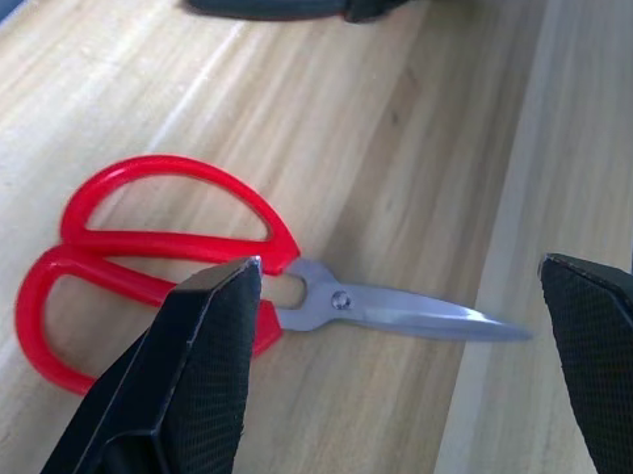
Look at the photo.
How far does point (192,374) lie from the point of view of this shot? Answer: around 2.8 inches
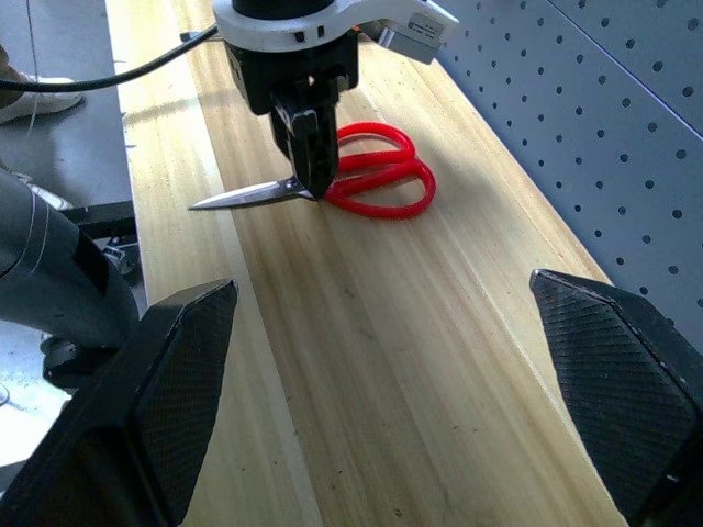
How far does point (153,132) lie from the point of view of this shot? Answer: around 11.8 inches
